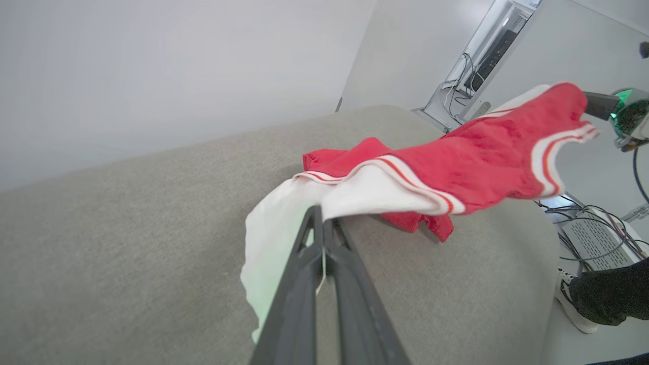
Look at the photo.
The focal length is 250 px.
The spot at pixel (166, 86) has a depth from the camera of 0.362 metres.
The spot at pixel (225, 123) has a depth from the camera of 0.469 metres.
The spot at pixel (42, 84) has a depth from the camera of 0.270 metres.
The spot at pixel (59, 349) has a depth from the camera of 0.167 metres.
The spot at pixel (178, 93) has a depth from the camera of 0.379 metres.
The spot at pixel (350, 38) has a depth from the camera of 0.526 metres.
